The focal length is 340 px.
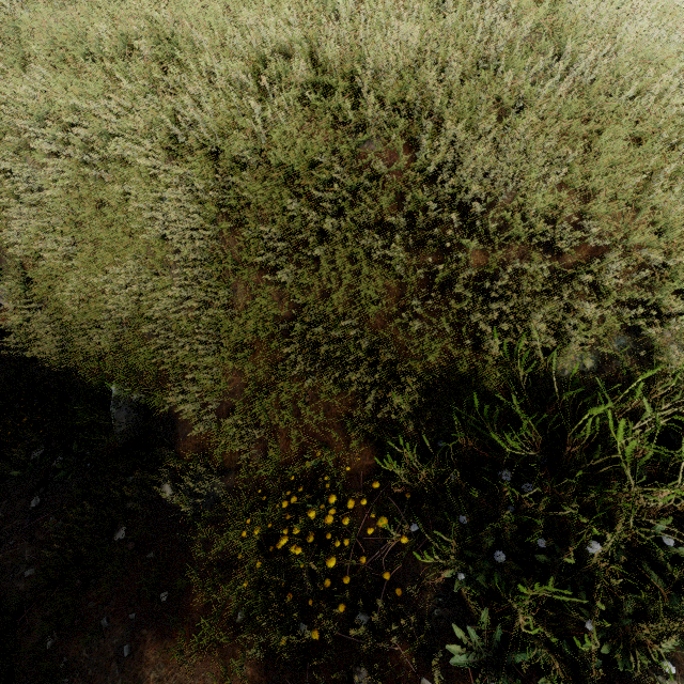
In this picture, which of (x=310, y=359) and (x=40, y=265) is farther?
(x=40, y=265)

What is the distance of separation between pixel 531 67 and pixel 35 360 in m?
5.33

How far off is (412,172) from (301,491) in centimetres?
208

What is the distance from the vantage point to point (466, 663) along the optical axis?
1.48 metres

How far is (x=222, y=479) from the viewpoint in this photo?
2.55 metres

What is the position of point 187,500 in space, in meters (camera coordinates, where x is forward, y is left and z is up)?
(2.47, 1.12, -1.15)

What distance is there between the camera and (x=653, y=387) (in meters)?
1.71

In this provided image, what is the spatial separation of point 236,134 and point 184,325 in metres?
1.47

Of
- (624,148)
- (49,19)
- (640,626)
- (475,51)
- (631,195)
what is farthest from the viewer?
(49,19)

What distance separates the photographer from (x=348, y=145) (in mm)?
2006

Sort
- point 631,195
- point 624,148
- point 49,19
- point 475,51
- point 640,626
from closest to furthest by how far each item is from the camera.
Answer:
point 640,626 < point 631,195 < point 624,148 < point 475,51 < point 49,19

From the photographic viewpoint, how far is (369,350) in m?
2.22

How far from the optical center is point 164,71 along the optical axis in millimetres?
2439

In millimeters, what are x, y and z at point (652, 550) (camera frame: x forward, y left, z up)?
(1551, -1408, -947)

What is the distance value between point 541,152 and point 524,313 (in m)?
0.83

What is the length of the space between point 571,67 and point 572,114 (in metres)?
0.29

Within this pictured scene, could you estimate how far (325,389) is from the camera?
2324 mm

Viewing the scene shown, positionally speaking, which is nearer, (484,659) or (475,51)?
(484,659)

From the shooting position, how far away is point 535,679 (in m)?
1.43

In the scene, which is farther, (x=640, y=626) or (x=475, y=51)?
(x=475, y=51)

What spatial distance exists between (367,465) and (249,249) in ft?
5.40

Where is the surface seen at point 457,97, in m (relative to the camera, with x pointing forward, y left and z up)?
(2.00, -0.68, 1.43)

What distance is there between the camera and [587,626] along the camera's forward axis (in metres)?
1.41
